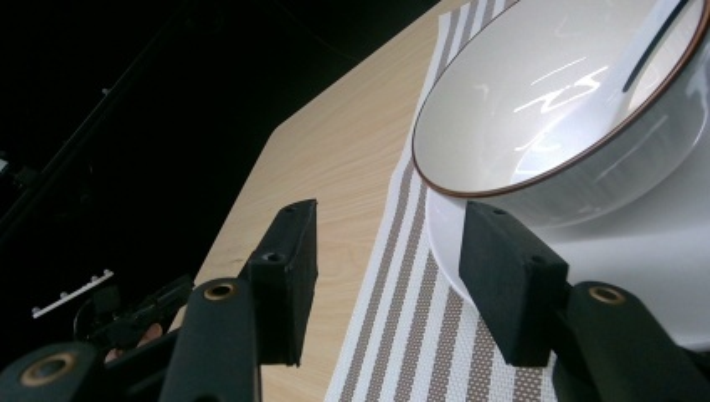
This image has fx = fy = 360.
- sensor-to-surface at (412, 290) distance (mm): 232
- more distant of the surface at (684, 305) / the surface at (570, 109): surface at (570, 109)
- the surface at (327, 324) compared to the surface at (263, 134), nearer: surface at (327, 324)
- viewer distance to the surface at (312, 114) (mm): 636
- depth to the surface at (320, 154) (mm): 493
